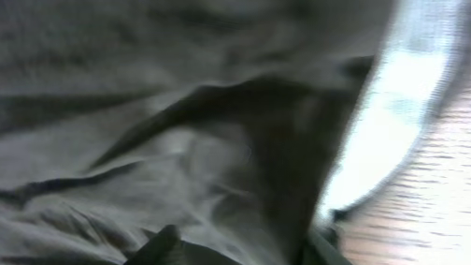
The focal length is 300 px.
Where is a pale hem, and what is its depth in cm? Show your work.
Position in the image: (407, 101)
Edges: (366, 81), (433, 106)
Span in the image = √((433 − 366)² + (106 − 81)²) = 72 px
True span ≈ 2.3 cm
Distance from the camera = focal length × true span / span in the image = 300 × 2.3 / 72 = 9.6 cm
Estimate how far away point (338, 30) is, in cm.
9.4
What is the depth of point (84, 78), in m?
0.132
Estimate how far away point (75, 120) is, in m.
0.147
